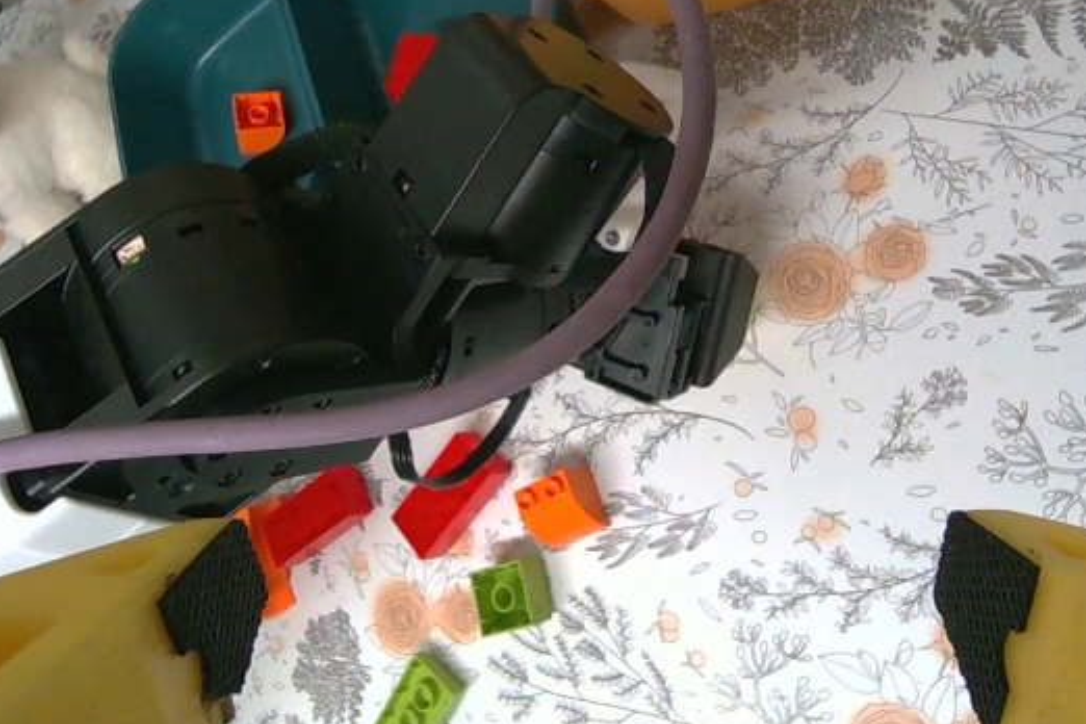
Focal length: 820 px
[request] Before I do anything, I need to know how wide the green brick located at (512, 596) is. Report lengths in inches. Answer in a sentence.
[reply] Side to side, the width of the green brick located at (512, 596) is about 1.5 in.
[request] Can you tell how far the green brick located at (512, 596) is from the camera, in inches? Answer in a sentence.
[reply] The image puts the green brick located at (512, 596) at a depth of 16.2 in.
